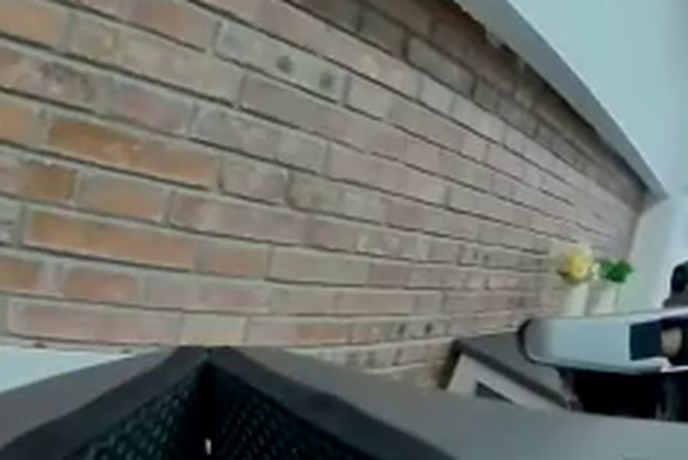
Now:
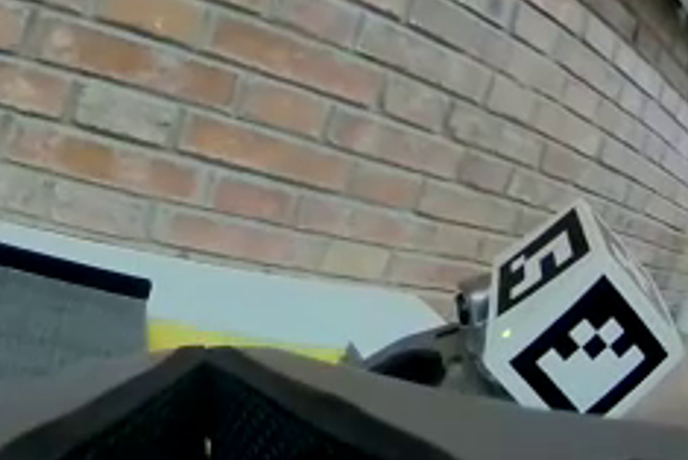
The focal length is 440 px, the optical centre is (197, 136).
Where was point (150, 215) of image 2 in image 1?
[1, 308]
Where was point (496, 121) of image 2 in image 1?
[337, 186]
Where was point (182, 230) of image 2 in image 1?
[34, 320]
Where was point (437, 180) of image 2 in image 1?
[284, 247]
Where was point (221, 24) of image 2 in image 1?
[56, 123]
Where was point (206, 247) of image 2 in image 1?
[59, 334]
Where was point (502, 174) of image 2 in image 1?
[348, 233]
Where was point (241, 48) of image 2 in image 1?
[78, 144]
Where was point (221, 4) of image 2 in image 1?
[55, 104]
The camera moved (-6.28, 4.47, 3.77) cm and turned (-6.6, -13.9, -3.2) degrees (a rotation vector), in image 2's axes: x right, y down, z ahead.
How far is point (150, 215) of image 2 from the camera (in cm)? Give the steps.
In image 1: (1, 308)
Lens distortion: too large to triangulate
Estimated depth ~ 51.6 cm
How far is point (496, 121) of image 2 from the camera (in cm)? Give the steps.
In image 1: (337, 186)
Lens distortion: too large to triangulate
Estimated depth ~ 59.1 cm
